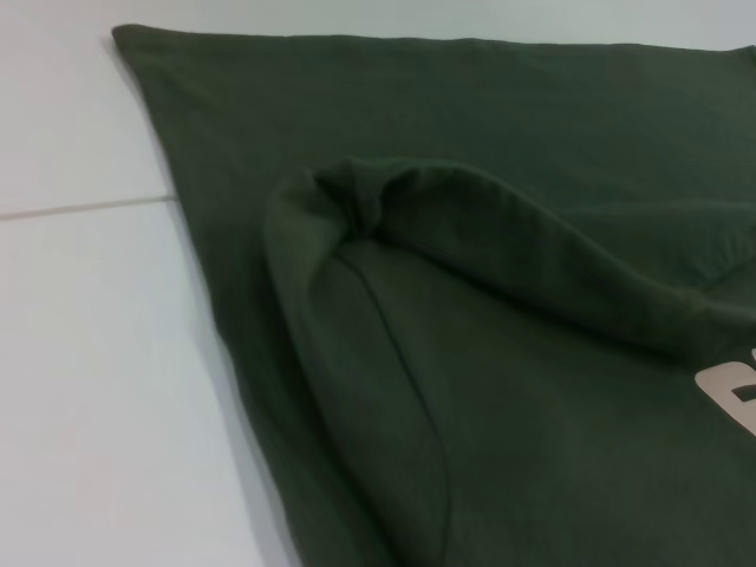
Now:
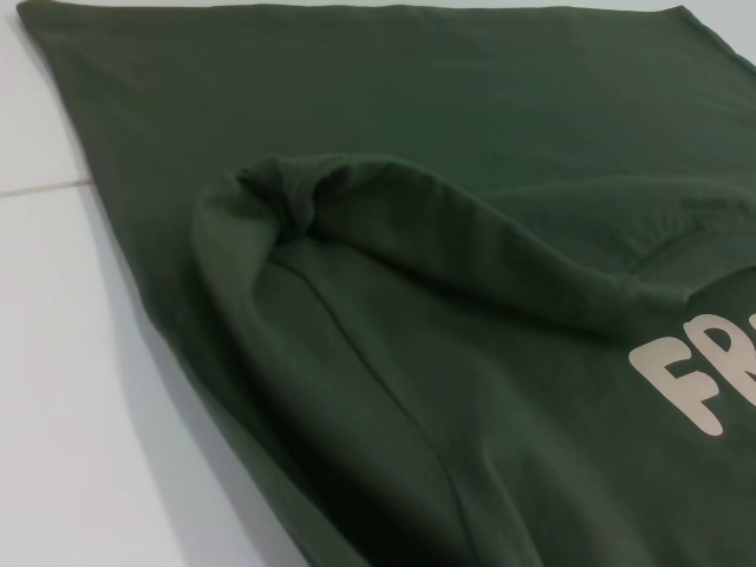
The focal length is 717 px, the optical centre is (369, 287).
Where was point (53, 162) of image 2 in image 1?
[142, 175]
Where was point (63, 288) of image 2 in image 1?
[148, 291]
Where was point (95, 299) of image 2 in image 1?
[177, 303]
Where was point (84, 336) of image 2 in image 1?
[166, 336]
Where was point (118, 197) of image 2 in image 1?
[200, 210]
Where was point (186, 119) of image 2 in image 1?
[264, 140]
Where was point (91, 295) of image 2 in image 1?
[173, 299]
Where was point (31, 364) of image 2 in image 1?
[117, 360]
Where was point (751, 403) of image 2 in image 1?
out of view
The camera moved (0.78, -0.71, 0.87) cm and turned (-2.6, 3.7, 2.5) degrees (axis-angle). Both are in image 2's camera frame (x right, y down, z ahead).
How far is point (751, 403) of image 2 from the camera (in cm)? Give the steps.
Same point in image 1: out of view, so can't triangulate
Depth by eye: about 29.5 cm
